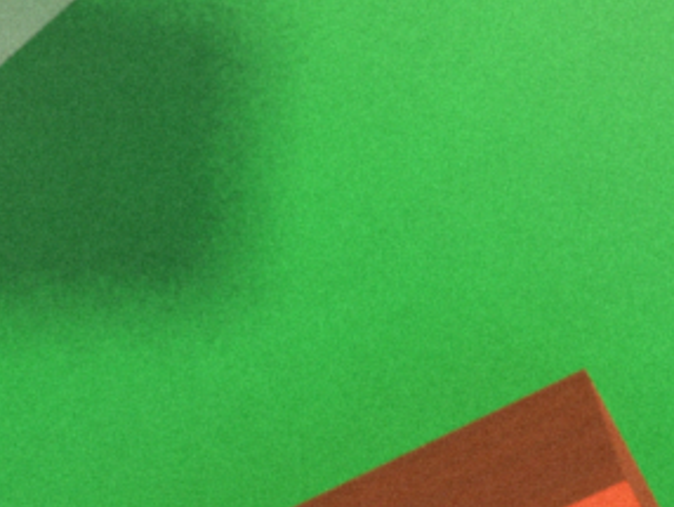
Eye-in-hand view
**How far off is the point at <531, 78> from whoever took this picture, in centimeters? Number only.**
10.6

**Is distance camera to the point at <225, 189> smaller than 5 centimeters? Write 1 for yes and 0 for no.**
0

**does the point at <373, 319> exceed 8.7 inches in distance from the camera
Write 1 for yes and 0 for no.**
0

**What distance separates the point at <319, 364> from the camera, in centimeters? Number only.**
11.7

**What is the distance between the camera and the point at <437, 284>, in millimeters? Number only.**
114

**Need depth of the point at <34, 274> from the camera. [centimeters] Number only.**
11.4

